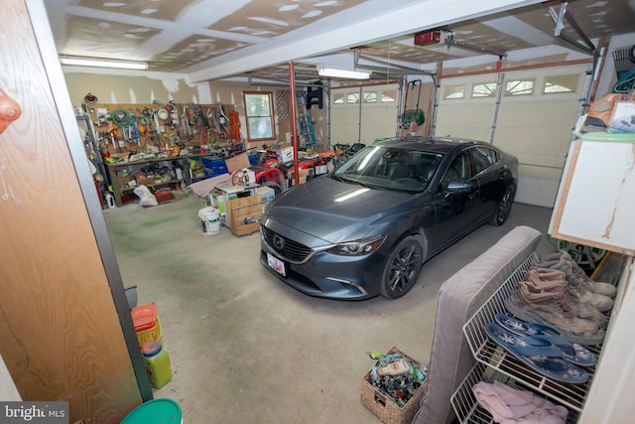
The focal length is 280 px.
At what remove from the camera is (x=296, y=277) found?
2.51 m

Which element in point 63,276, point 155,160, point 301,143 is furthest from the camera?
point 301,143

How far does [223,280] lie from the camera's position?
10.0 ft

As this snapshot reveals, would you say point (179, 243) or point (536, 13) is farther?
point (179, 243)

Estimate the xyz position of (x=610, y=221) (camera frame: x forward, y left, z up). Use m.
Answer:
(0.91, -0.94, -0.03)

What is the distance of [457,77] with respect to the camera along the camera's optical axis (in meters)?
6.02

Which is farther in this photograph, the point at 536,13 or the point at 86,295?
the point at 536,13

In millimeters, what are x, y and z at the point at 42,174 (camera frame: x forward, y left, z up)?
(1096, 1067, 146)

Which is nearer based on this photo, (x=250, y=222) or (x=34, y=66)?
(x=34, y=66)

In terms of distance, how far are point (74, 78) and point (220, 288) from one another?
5.78 meters

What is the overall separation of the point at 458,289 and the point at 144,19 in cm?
376

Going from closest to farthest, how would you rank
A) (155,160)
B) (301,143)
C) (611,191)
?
1. (611,191)
2. (155,160)
3. (301,143)

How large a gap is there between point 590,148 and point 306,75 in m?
7.24

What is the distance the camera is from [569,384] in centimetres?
107

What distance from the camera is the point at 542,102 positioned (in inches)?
196

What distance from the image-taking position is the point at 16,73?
0.99 meters

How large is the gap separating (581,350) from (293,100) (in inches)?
168

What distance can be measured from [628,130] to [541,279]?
747 mm

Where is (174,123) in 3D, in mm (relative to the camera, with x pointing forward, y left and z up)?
(6809, 3453, 2127)

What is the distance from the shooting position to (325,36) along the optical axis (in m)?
3.49

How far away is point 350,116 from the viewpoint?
867 centimetres

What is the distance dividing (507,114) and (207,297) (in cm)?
605

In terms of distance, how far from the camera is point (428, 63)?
20.6 ft
